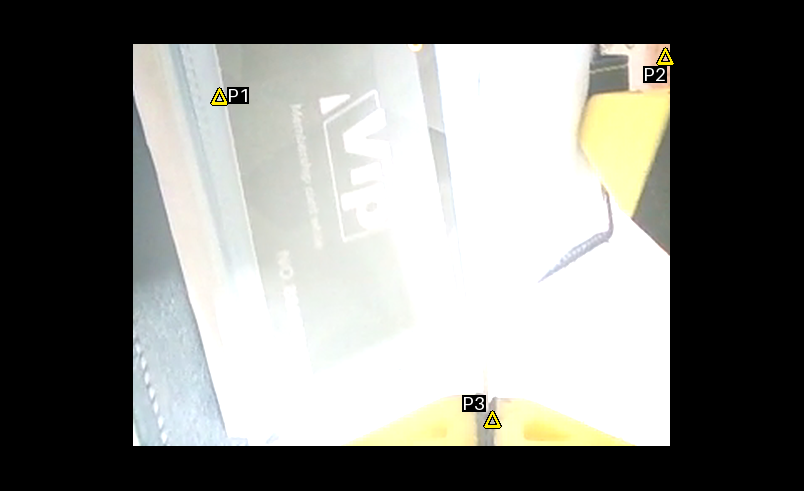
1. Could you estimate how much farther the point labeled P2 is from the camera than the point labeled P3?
The point labeled P2 sits deeper in the scene than the point labeled P3, by 0.160 meters.
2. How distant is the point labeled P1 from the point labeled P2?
The segment joining the point labeled P2 and the point labeled P1 has a length of 0.190 meters.
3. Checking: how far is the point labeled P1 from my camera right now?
The point labeled P1 appears at a camera distance of 0.118 meters.
